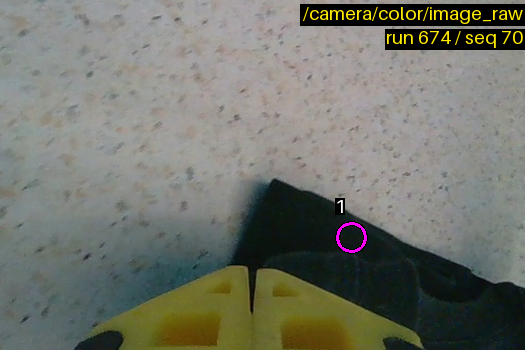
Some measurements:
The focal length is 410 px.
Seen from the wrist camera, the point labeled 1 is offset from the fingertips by 44 millimetres to the right.
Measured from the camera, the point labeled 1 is 181 millimetres away.
